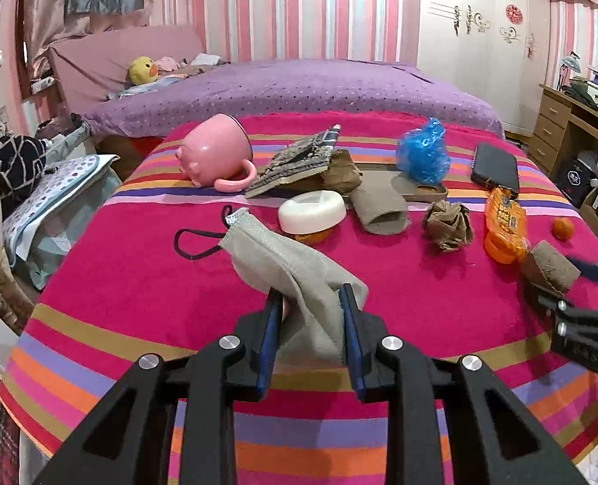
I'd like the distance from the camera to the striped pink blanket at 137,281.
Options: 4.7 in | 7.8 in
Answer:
7.8 in
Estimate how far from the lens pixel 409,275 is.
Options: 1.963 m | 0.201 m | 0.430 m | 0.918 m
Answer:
0.201 m
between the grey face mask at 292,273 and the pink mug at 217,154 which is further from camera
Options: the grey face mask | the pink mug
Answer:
the pink mug
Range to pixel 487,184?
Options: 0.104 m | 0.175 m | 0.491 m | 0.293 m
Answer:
0.293 m
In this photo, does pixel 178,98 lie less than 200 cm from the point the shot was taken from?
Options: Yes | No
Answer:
Yes
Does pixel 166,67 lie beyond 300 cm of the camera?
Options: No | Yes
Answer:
No
